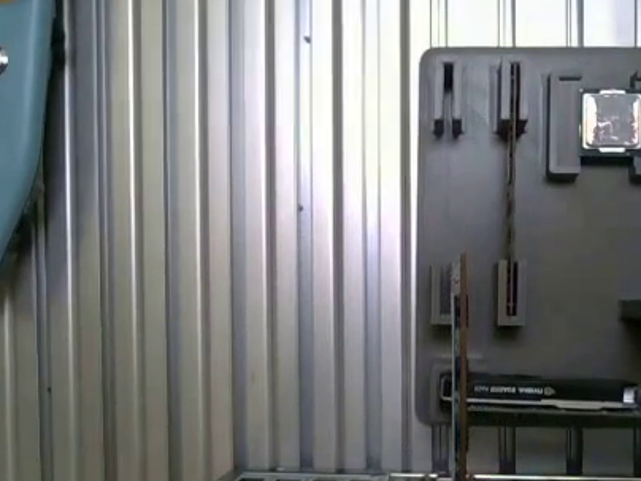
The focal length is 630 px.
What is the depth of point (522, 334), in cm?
35.5
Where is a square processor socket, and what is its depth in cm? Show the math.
Location: (613, 115)
Edge pixels: (613, 89), (613, 156)
Span in the image = 156 - 89 = 67 px
Real span ≈ 3.6 cm
Distance from the camera = focal length × real span / span in the image = 630 × 3.6 / 67 = 33.9 cm
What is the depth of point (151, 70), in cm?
36.5
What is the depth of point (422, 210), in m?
0.358
